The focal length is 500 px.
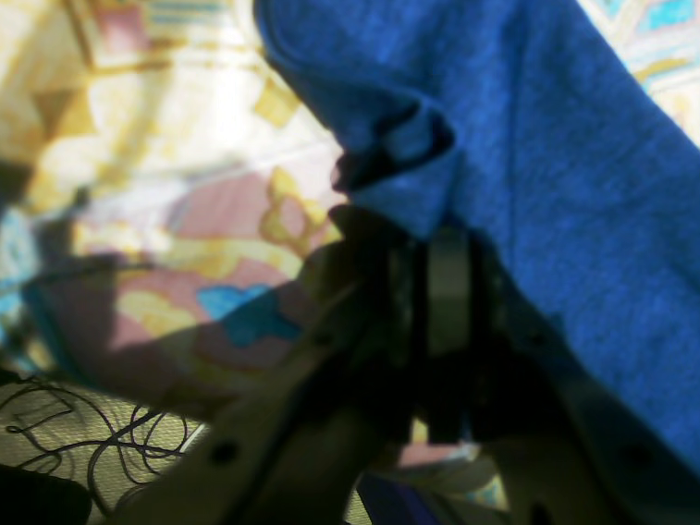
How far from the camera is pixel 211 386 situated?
10.8cm

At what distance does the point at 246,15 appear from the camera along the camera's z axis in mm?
100

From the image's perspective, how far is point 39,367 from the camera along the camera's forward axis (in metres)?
0.101

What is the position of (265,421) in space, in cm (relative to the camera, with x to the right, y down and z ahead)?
(-1.1, 2.2, 7.0)

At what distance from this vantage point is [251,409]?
73mm

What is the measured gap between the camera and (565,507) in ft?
0.205

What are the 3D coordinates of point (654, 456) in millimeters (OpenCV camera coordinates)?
(38, 24, 56)

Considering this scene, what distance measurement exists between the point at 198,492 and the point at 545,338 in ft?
0.185

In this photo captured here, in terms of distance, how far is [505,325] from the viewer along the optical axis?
8.5 centimetres

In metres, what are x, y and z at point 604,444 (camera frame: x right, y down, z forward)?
(0.032, 0.023, 0.058)

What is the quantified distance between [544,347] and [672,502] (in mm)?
32

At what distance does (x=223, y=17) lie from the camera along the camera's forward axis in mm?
99

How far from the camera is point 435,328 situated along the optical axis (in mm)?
93

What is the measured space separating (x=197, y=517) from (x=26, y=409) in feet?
3.004

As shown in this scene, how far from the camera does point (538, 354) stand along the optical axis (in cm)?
7.6
